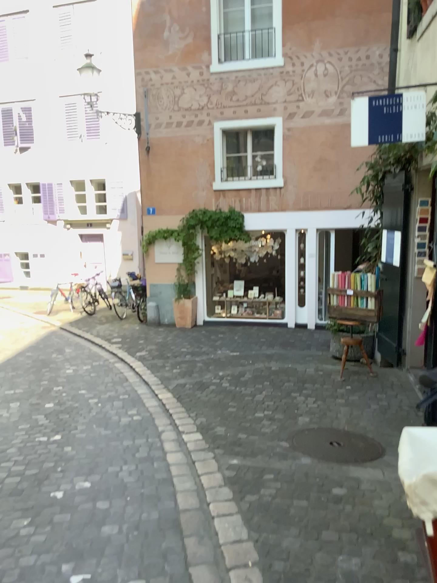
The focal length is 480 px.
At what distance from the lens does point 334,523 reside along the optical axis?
2514 mm

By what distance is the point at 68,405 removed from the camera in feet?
16.1

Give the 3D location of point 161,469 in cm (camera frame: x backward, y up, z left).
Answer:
(-333, -123, 40)

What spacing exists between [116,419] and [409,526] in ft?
9.05

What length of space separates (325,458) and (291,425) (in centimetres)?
76

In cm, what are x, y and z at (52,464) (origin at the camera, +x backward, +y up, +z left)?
(-347, -125, 120)

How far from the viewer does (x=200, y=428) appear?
13.6ft

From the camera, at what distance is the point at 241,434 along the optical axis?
3920 mm

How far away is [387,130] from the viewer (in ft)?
13.5

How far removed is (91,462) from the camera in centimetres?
349

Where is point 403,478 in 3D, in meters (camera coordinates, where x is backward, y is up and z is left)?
(-1.38, -0.54, -0.52)

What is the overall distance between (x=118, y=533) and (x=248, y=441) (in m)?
1.44

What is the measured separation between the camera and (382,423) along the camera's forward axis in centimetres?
449

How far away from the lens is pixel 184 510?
2.74 meters

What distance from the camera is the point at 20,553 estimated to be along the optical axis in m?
2.39
